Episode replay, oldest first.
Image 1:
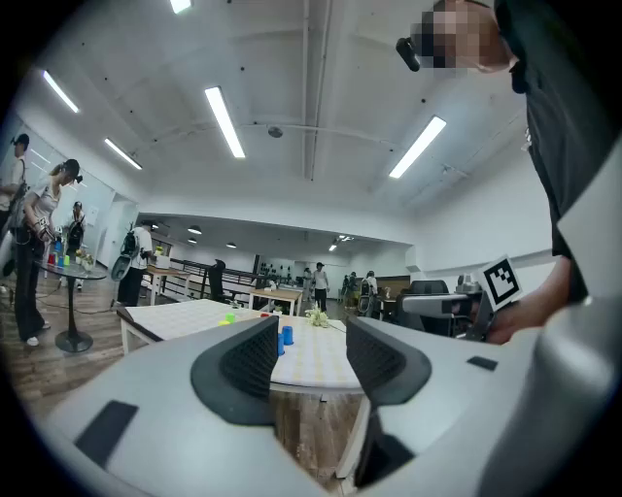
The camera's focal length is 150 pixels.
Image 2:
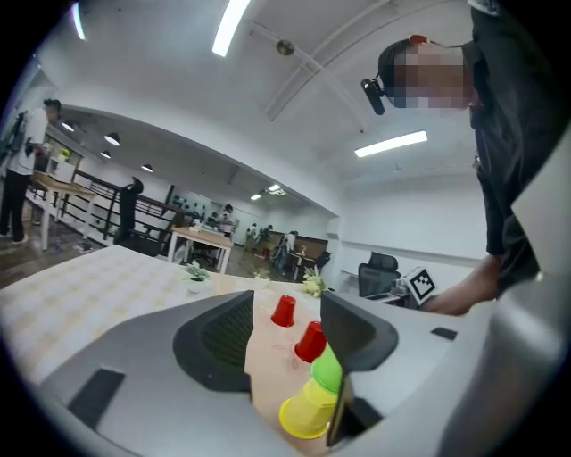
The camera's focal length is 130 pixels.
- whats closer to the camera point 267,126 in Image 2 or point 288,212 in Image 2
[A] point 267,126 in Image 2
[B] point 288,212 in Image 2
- A
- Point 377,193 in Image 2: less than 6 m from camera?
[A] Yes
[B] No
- A
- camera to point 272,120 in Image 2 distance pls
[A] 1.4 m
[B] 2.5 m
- B
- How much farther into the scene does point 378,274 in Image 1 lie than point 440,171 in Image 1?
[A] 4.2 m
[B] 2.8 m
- B
